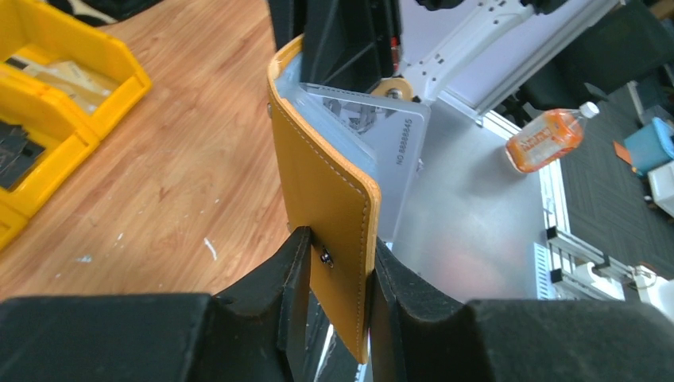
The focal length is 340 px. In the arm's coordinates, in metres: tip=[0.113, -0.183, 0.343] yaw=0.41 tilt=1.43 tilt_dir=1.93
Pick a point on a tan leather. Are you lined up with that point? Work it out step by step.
Tan leather: pixel (331, 192)
Where the gripper would land if lowered straight down: (233, 340)
Gap right in the picture ≈ -0.018 m (measured parallel to the ground, though from here the point appears right of the landing spot)
Gap up in the picture ≈ -0.001 m
Picture right, in the arm's axes = (cos(yaw), sin(yaw)) = (cos(0.41), sin(0.41)) = (0.917, 0.399)
Picture up, in the arm's axes = (-sin(yaw), cos(yaw)) = (-0.399, 0.917)
Move = gap right × picture right + gap up × picture up = -0.018 × (0.917, 0.399) + (-0.001) × (-0.399, 0.917) = (-0.016, -0.008) m
New position = tip + move = (0.113, -0.183) + (-0.016, -0.008) = (0.097, -0.191) m
Distance to move = √((-0.016)² + (-0.008)²) = 0.018 m
Lined up (within 0.02 m)? 0.018 < 0.02, so yes
